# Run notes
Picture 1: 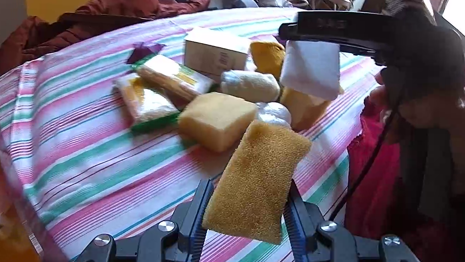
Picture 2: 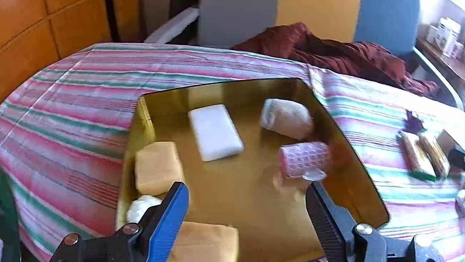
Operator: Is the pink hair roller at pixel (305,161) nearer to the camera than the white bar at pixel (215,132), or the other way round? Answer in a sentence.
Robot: I'd say the pink hair roller.
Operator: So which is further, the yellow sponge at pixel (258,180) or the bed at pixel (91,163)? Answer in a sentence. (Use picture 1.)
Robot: It's the bed.
